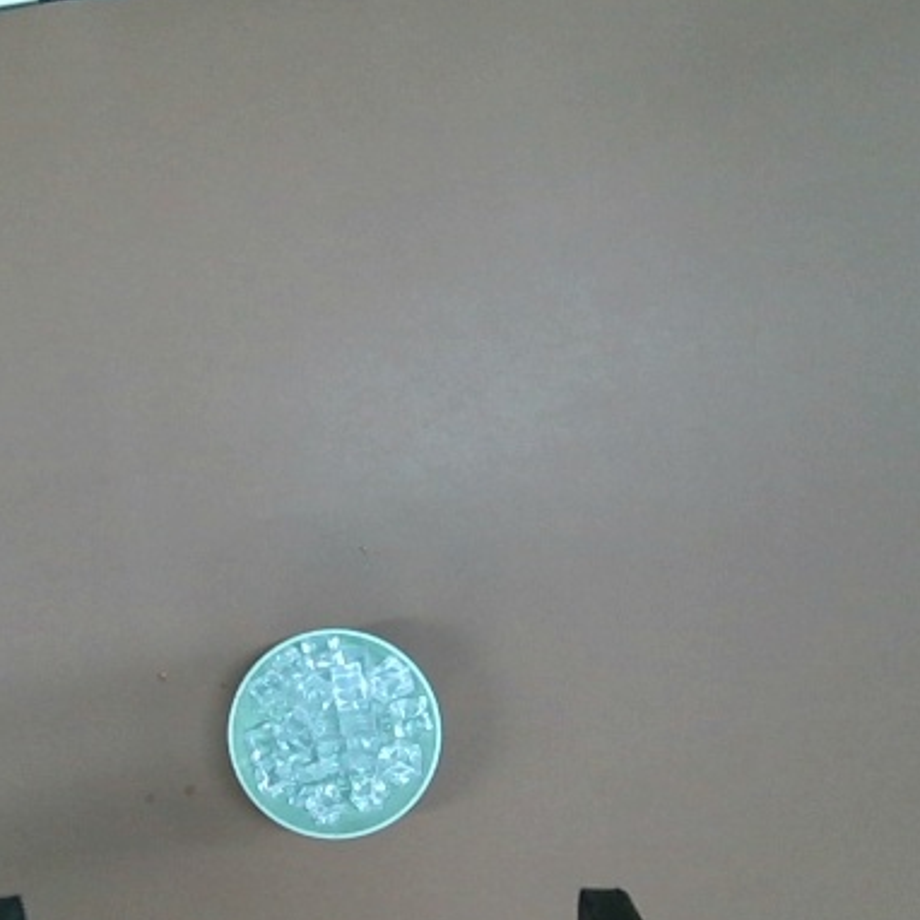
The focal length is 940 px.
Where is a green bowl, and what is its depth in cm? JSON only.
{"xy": [338, 716], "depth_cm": 60.3}
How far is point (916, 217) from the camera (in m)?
0.62
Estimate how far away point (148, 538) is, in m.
0.63
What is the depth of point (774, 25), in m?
0.61
